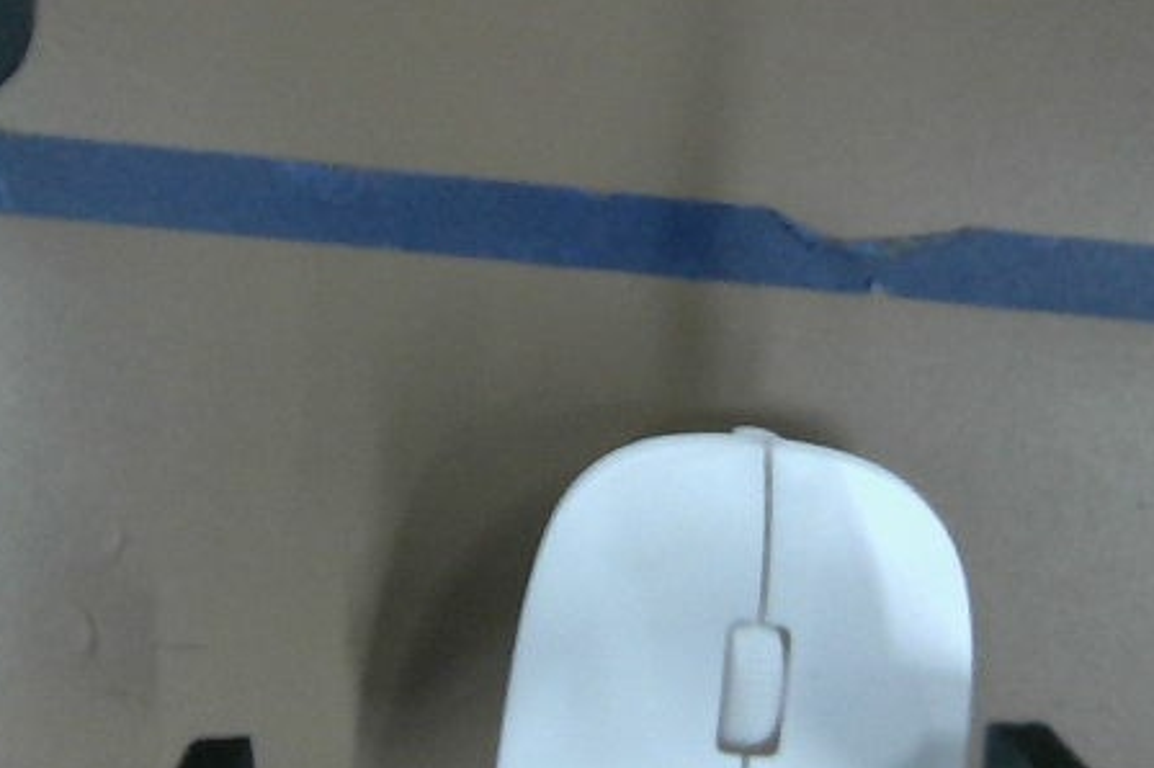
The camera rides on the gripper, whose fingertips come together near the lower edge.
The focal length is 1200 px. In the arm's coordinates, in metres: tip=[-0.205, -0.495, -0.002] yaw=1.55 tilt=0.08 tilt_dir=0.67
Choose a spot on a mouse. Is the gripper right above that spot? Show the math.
Mouse: pixel (737, 712)
Going straight down, the gripper lands at: (611, 756)
Error right in the picture ≈ 0.013 m
Error up in the picture ≈ 0.017 m
Picture right, in the arm's axes = (cos(yaw), sin(yaw)) = (cos(1.55), sin(1.55)) = (0.021, 1.000)
Picture up, in the arm's axes = (-sin(yaw), cos(yaw)) = (-1.000, 0.021)
Move = error right × picture right + error up × picture up = 0.013 × (0.021, 1.000) + 0.017 × (-1.000, 0.021) = (-0.017, 0.013) m
Target = tip + move = (-0.205, -0.495) + (-0.017, 0.013) = (-0.222, -0.482) m
Length of the move = √((-0.017)² + 0.013²) = 0.021 m
Lined up (within 0.02 m)? 0.021 ≥ 0.02, so no
